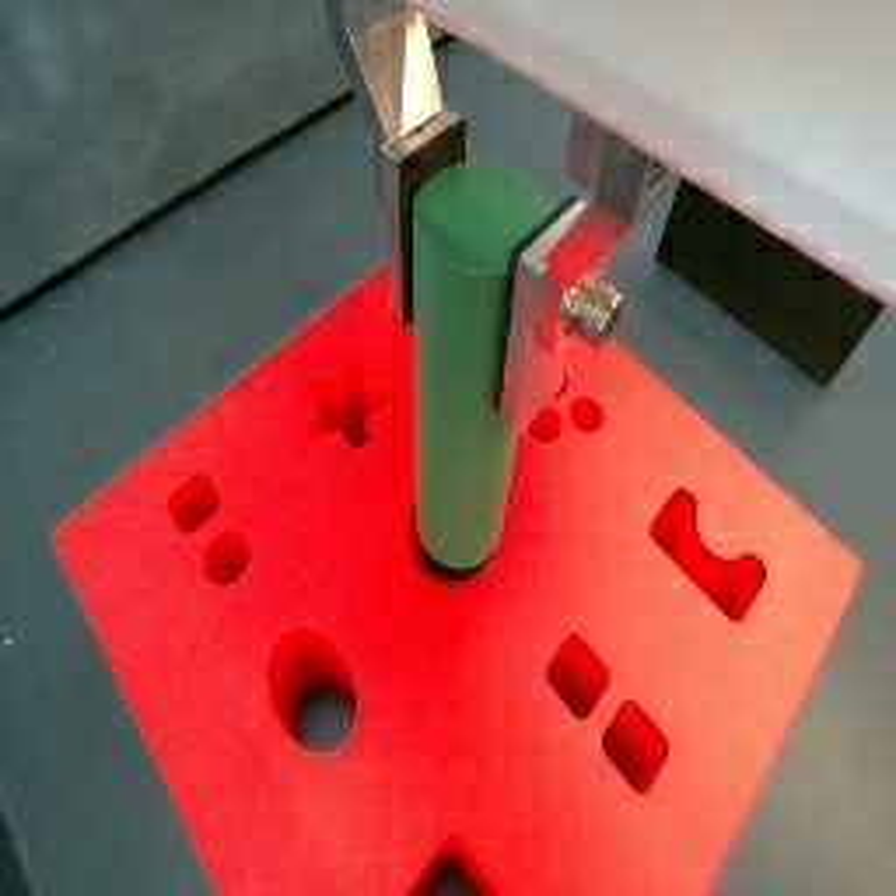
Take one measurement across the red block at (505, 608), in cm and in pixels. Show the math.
Actual size ≈ 23.0 cm
Endpoints: (200, 853), (720, 438)
Size in the image = √((720 - 200)² + (853 - 438)²) = 665 px
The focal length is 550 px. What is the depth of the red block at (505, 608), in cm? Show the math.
Distance = focal length · actual size / size in the image = 550 · 23.0 / 665 = 19.0 cm
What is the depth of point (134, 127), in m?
0.35
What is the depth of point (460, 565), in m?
0.19
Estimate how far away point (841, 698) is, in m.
0.24
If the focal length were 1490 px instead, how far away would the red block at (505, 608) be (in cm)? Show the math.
Distance = focal length · actual size / size in the image = 1490 · 23.0 / 665 = 51.5 cm
